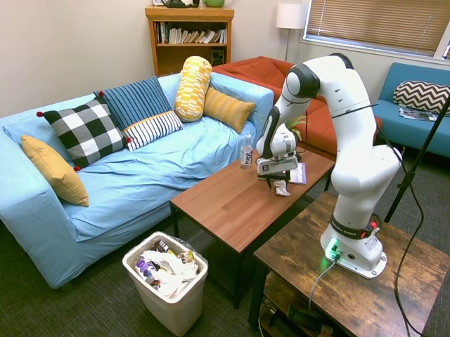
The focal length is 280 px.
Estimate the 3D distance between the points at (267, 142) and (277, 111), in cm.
14.5
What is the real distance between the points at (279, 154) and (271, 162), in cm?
15.5
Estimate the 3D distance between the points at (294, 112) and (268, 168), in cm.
38.5
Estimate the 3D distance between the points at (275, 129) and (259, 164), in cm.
28.6
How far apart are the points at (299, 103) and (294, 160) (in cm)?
40.7
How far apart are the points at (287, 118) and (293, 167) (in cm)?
38.1
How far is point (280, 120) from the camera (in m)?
1.049
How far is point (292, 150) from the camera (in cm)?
120.2
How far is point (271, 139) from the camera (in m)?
1.116
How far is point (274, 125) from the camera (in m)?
1.068
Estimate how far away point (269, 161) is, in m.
1.329
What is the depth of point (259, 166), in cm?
133.4
